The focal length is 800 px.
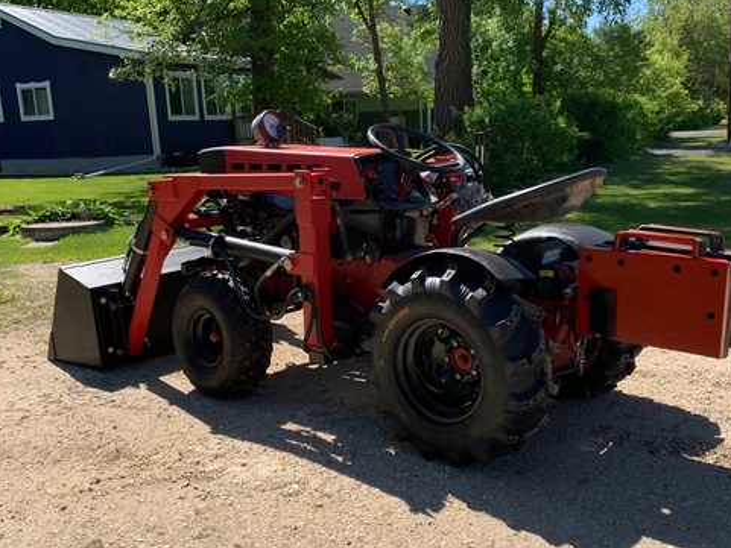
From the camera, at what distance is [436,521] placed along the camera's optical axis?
3.52 metres

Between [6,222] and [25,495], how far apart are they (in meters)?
10.7

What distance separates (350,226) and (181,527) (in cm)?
207

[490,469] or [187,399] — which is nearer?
[490,469]

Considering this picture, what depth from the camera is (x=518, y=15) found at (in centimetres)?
1760

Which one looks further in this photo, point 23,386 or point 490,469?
point 23,386

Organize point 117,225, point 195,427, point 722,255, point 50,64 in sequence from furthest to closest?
point 50,64
point 117,225
point 195,427
point 722,255

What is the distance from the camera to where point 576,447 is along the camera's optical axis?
4.25 m

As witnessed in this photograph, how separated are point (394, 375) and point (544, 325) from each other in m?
0.83

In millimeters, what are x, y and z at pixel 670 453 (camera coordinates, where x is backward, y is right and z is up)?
(-4137, 1605, -942)

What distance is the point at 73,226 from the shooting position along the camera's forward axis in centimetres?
1172

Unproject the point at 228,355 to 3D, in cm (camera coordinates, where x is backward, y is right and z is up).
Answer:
(-487, -82, -50)

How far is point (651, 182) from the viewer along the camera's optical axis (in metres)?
17.0

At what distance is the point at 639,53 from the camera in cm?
2997

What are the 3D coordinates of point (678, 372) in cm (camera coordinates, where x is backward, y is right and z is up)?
(-542, 215, -68)

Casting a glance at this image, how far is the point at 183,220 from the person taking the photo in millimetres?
5352

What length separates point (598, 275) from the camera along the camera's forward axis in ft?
12.5

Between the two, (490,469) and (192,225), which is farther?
(192,225)

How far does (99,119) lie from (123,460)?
22.8m

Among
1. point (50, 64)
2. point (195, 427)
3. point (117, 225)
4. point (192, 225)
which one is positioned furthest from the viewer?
point (50, 64)

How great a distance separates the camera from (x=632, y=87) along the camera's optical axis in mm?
31573

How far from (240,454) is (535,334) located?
171 centimetres

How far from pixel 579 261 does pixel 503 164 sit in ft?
41.6
